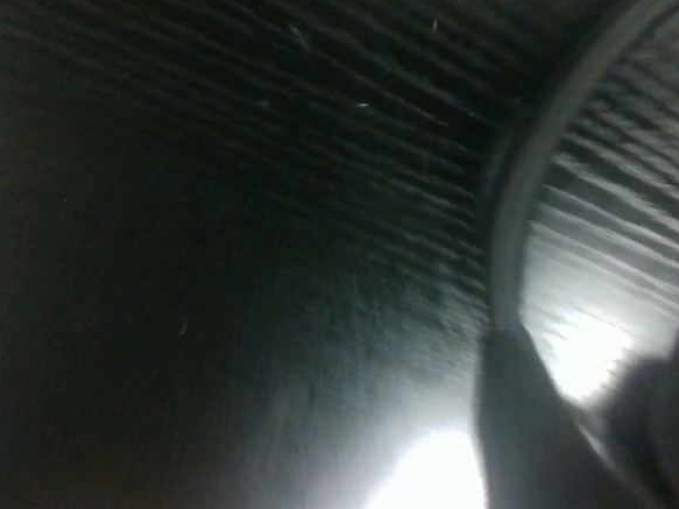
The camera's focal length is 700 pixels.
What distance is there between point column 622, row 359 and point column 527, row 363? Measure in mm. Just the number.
137

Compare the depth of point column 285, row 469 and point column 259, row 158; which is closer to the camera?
point column 259, row 158

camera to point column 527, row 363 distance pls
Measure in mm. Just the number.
103

